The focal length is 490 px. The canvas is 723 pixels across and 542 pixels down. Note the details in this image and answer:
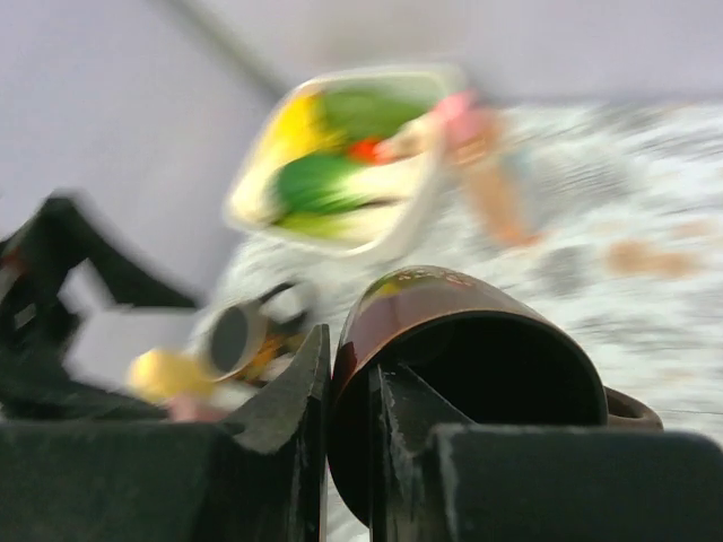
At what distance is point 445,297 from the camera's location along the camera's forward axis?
4.93 inches

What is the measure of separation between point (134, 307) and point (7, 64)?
480mm

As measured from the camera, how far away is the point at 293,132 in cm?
73.0

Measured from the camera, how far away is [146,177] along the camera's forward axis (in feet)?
2.53

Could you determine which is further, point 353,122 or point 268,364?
point 353,122

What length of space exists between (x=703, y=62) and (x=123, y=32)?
2.366 feet

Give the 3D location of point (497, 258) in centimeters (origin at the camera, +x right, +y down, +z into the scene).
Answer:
(15.2, -1.4, 55.0)

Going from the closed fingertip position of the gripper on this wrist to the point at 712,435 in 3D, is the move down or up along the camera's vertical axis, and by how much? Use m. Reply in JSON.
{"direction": "down", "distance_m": 0.108}

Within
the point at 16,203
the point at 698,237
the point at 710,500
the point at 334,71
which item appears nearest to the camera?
the point at 710,500

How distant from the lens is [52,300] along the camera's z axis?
0.32m

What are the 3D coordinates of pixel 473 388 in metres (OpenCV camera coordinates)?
(0.037, 0.039, 0.160)

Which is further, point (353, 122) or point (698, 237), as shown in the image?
point (353, 122)

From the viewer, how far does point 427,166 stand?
567 mm

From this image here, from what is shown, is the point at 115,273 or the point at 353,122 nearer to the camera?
the point at 115,273

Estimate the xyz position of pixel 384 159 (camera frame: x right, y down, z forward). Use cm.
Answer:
(2.9, -14.0, 61.8)

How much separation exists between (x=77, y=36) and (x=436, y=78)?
0.49 meters

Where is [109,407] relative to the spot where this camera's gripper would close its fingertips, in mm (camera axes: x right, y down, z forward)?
(-144, 60, 131)

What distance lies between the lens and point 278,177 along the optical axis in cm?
68.6

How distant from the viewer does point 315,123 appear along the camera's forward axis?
735 mm

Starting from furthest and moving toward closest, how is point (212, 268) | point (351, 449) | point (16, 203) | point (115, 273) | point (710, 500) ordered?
point (212, 268) > point (16, 203) > point (115, 273) > point (351, 449) > point (710, 500)

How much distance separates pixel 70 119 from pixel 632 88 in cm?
71.4

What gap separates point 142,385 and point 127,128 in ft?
1.26

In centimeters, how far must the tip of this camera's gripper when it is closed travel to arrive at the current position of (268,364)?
45.4

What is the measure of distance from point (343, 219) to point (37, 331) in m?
0.42

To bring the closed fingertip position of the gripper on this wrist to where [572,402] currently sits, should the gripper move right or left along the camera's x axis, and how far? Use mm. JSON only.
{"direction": "right", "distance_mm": 59}

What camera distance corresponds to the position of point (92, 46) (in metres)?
0.68

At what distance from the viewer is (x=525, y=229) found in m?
0.50
